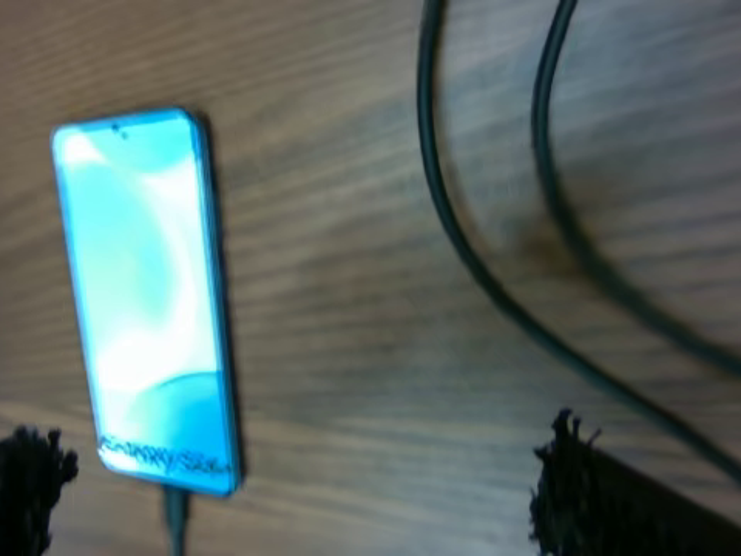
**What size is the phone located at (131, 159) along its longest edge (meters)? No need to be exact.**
~0.16 meters

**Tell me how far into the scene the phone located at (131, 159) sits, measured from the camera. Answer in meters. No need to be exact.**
~0.19 meters

